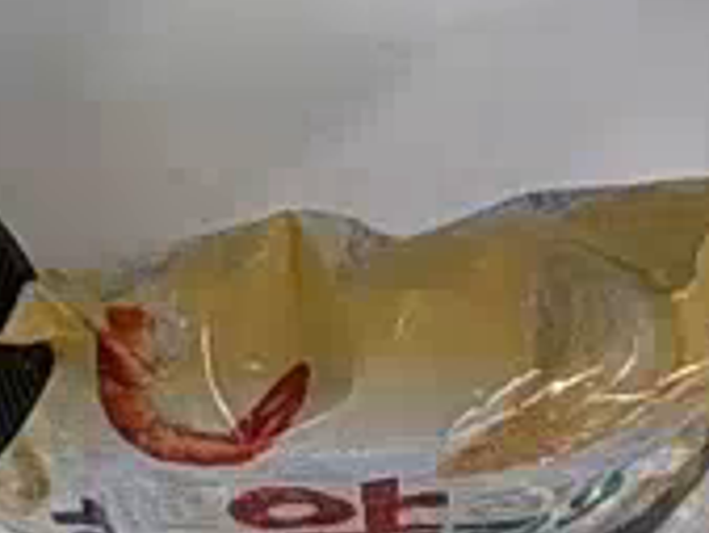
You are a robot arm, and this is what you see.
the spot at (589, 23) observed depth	39 cm
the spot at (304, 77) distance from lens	31 cm
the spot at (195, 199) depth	31 cm
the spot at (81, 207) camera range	29 cm
